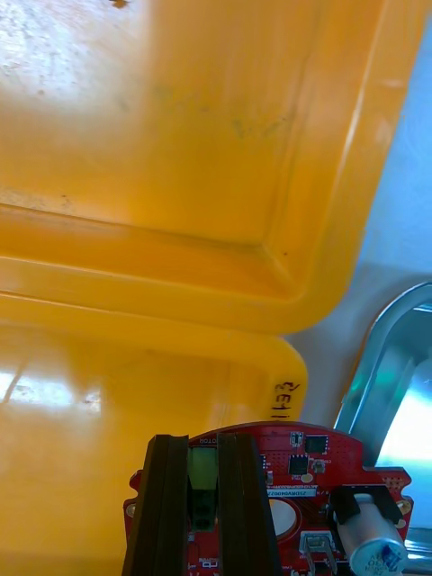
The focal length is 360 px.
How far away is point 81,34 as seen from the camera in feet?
0.529

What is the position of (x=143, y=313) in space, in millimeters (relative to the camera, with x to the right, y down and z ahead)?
(-25, 13, 137)

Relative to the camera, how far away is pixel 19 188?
0.183 metres

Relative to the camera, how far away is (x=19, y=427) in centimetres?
23.2

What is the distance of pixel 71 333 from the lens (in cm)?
14.0

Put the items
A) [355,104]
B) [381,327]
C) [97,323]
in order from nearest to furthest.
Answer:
[355,104]
[97,323]
[381,327]

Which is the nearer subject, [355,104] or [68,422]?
[355,104]

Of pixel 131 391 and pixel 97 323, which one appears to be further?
pixel 131 391

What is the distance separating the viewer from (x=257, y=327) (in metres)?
0.139

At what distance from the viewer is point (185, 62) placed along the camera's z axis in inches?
6.53

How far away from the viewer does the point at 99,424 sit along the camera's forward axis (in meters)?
0.232

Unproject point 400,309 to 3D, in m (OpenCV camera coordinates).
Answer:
(0.115, 0.018, 0.210)

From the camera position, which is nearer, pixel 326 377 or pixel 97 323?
pixel 97 323

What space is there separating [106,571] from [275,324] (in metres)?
0.278

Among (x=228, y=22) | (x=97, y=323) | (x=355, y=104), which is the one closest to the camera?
(x=355, y=104)

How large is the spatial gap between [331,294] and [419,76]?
12.6 centimetres

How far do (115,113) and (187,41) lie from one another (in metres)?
0.047

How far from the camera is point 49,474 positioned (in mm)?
246

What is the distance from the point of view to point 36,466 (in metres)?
0.243

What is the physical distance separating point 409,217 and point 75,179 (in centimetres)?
18.2

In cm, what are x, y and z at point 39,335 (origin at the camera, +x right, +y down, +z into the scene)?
(-10.0, 3.3, 21.0)

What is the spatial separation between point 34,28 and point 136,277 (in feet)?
0.423

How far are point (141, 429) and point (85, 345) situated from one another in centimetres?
7.1
